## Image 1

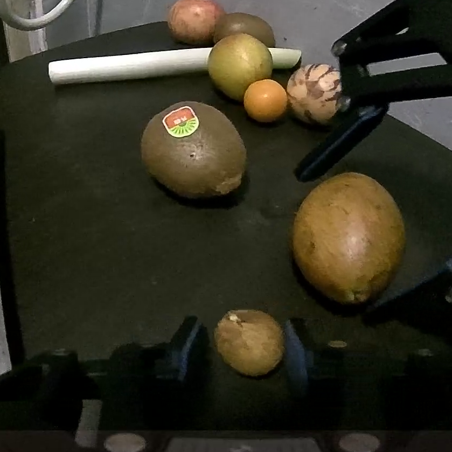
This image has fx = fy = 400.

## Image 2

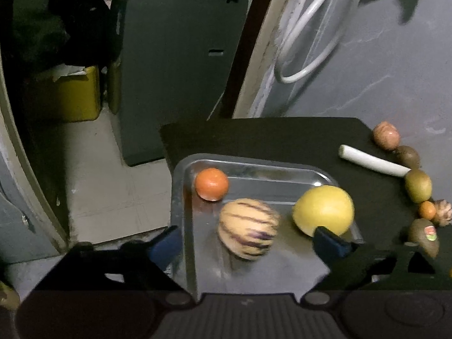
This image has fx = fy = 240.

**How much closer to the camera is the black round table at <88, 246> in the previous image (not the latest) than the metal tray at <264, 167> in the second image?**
8.2 centimetres

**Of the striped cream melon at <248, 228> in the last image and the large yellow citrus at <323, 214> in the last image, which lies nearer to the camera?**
the striped cream melon

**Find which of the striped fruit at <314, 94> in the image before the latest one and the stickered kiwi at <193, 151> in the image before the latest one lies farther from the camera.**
the striped fruit

